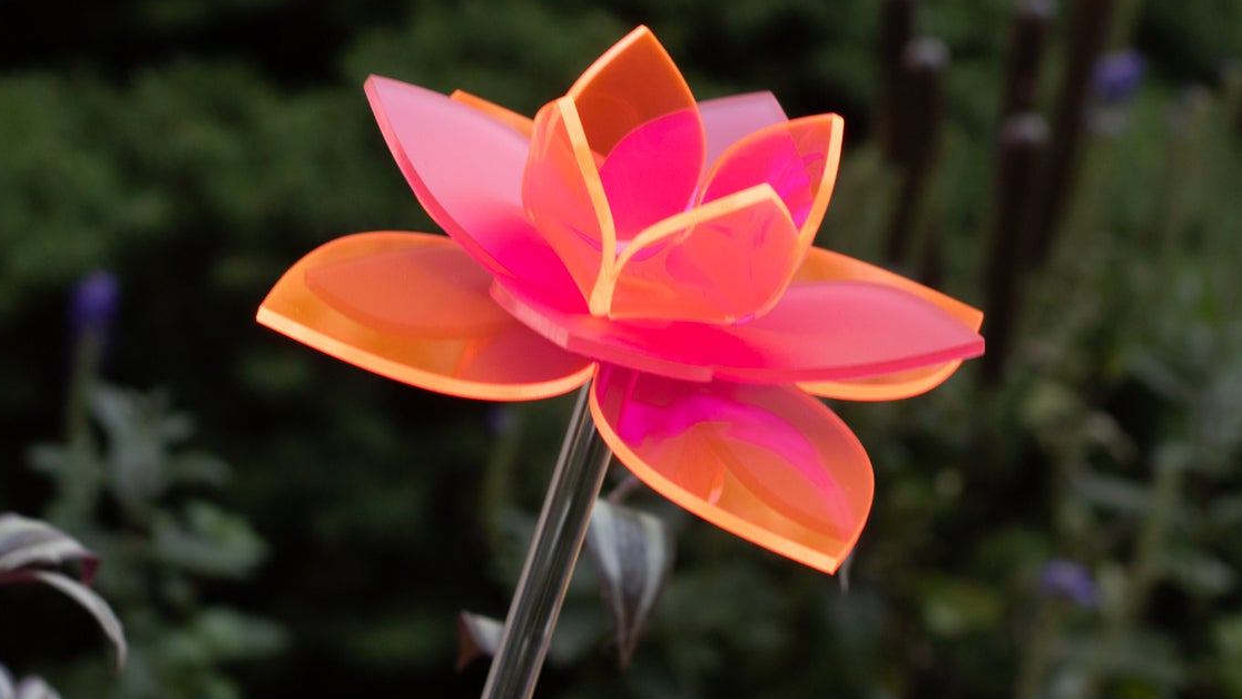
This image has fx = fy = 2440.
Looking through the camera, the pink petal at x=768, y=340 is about fifty-three centimetres away.
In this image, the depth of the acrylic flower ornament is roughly fifty-one centimetres.
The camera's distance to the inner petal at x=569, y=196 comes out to fifty-two centimetres.
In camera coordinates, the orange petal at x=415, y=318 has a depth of fifty-three centimetres.
